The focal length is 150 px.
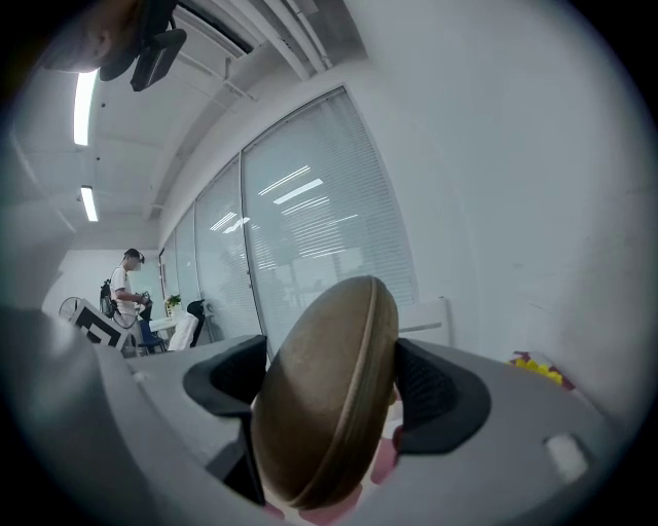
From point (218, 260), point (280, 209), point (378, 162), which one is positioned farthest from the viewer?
point (218, 260)

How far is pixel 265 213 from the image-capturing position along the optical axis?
1.047m

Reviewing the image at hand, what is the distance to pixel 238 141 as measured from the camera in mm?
1214

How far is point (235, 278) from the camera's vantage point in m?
1.213

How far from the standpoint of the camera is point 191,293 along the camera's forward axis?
1711 mm

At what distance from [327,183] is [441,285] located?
2.573ft

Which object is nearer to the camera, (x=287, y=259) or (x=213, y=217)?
(x=287, y=259)

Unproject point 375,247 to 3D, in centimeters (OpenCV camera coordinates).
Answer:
(22.4, -8.0, 73.3)

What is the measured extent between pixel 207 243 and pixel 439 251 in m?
2.011

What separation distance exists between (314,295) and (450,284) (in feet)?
2.276

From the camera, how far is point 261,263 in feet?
3.502

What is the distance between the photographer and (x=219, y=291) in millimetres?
1351

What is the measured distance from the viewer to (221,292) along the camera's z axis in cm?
133.5

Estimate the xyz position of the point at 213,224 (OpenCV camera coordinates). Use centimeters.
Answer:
(-121.1, -40.9, 137.9)

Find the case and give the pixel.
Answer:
[330,400]

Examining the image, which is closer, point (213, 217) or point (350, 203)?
point (350, 203)

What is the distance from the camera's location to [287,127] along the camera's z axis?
977 millimetres

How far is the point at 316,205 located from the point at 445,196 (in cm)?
66.6
